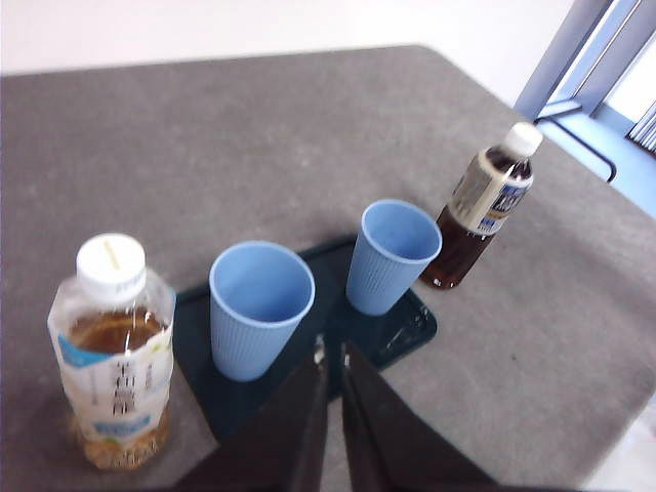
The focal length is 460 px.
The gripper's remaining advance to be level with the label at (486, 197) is 359 millimetres.
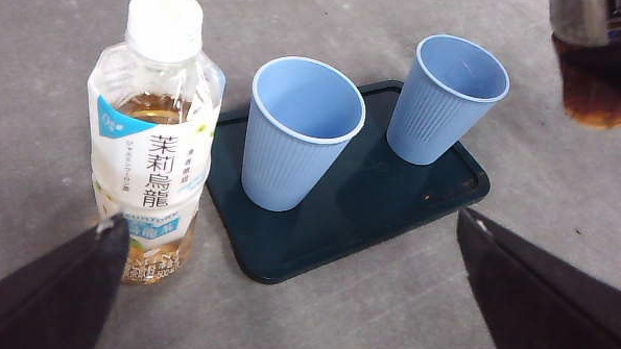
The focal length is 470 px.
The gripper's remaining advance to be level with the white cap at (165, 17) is 93 millimetres.
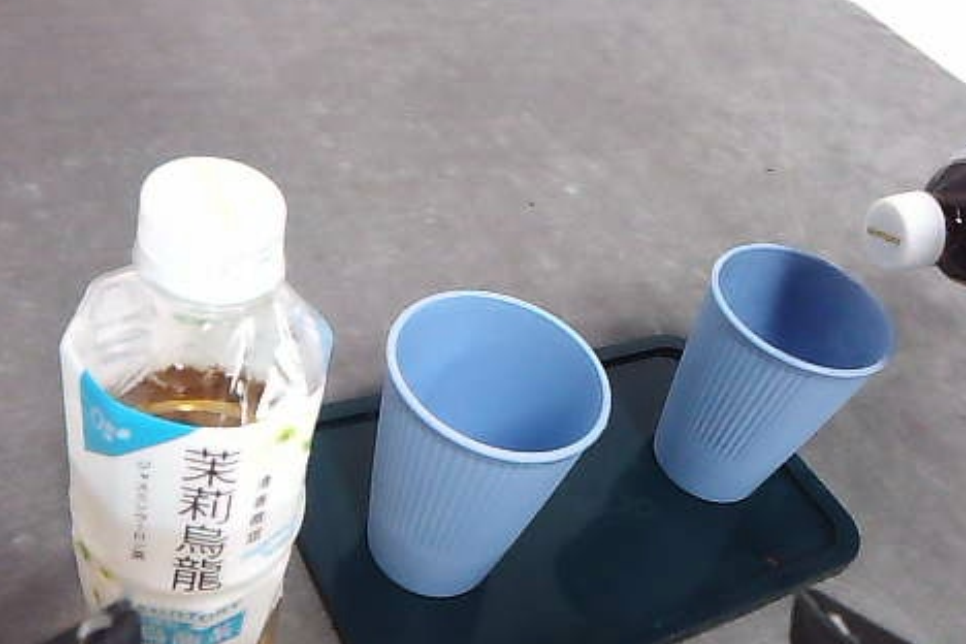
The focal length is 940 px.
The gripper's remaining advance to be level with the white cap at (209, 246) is 89 millimetres.
